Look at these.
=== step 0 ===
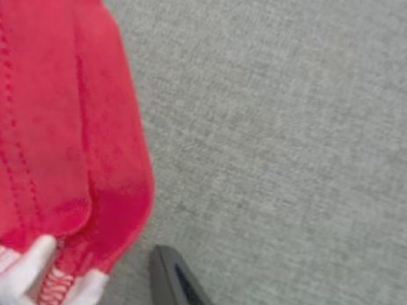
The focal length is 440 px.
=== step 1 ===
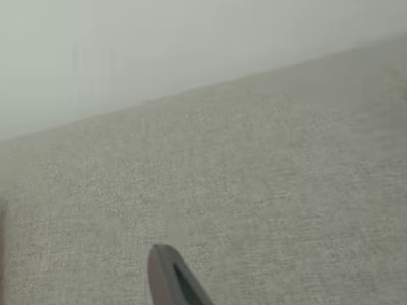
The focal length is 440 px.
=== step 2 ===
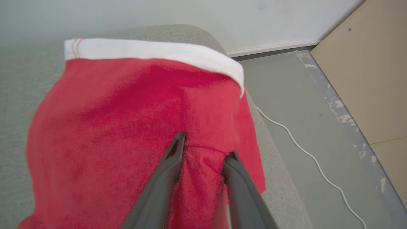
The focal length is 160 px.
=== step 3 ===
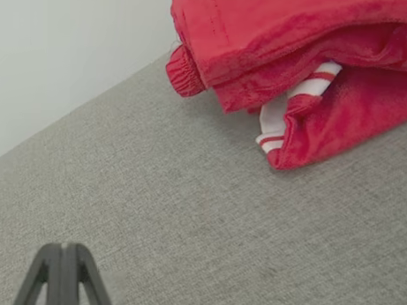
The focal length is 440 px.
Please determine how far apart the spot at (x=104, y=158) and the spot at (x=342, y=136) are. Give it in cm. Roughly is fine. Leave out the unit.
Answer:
15
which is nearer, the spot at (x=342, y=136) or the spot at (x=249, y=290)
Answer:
spot at (x=249, y=290)
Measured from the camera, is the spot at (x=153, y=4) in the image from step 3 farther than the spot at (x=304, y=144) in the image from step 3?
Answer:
yes
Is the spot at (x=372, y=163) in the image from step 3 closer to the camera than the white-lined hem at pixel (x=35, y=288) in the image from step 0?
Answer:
no
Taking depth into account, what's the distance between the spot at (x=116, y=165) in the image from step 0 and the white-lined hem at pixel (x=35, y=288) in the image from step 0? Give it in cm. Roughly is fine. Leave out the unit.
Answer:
3
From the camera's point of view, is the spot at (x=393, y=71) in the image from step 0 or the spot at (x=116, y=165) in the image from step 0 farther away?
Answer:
spot at (x=393, y=71) in the image from step 0
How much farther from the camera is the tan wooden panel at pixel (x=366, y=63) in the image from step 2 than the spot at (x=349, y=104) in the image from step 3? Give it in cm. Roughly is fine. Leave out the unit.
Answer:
39
